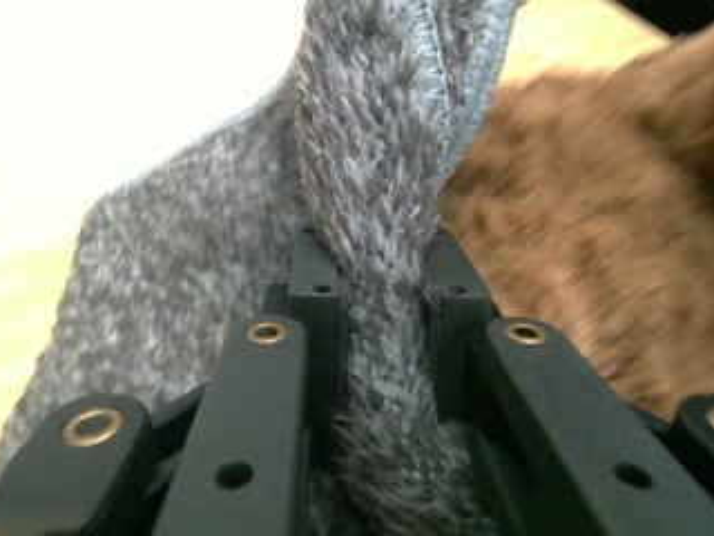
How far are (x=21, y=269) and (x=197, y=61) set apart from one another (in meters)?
0.176

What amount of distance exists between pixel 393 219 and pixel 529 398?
4.3cm

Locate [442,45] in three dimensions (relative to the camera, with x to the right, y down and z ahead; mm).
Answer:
(17, -45, 99)

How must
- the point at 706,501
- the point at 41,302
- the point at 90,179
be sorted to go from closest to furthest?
the point at 706,501
the point at 41,302
the point at 90,179

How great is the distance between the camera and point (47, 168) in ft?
0.768

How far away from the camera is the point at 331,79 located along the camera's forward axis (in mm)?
100

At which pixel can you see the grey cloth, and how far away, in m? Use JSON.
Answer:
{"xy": [391, 168], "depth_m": 0.096}

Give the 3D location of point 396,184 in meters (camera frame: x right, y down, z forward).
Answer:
(0.008, -0.016, 0.095)

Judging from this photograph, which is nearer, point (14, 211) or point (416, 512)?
point (416, 512)

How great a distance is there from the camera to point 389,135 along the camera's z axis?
0.096 metres

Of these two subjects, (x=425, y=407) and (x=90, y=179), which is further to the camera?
(x=90, y=179)

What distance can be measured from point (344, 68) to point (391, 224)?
0.035m

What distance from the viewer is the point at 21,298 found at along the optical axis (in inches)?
7.57

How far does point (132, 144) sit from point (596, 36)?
0.403m

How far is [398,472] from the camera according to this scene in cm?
8.3

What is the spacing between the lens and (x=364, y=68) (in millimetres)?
99

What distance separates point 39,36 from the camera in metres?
0.293

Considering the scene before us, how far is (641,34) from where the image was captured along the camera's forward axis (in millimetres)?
457
